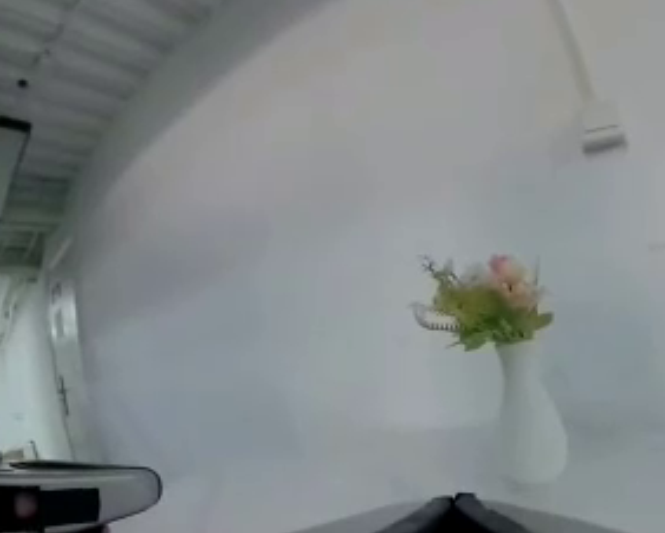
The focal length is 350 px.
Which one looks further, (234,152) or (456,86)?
(234,152)

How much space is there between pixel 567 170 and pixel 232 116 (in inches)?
51.28

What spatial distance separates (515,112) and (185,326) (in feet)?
5.431

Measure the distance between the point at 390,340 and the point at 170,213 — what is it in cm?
141.6

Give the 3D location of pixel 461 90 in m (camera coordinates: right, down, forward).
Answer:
(0.281, -0.432, 0.790)

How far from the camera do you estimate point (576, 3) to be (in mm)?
583

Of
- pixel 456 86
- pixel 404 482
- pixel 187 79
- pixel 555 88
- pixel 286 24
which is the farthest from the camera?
pixel 187 79

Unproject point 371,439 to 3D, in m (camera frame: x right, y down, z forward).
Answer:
(0.093, 0.509, 0.984)

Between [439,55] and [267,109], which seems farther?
[267,109]

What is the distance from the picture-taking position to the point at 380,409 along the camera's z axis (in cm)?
95.2

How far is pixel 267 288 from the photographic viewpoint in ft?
4.237

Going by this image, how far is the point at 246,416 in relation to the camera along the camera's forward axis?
1.434 meters

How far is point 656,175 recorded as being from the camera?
0.484 meters

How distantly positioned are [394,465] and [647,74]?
0.869 meters

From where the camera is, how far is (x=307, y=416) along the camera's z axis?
116.9 centimetres

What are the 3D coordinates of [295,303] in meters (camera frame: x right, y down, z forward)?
(-0.119, 0.116, 1.189)

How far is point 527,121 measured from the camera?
675 mm

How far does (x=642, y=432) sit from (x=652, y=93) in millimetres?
703

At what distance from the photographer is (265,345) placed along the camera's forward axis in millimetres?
1312

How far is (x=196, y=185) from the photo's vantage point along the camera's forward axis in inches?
65.53

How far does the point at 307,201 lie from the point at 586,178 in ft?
2.639

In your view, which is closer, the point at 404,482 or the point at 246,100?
the point at 404,482

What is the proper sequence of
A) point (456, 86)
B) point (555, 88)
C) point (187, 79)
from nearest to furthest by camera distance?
1. point (555, 88)
2. point (456, 86)
3. point (187, 79)
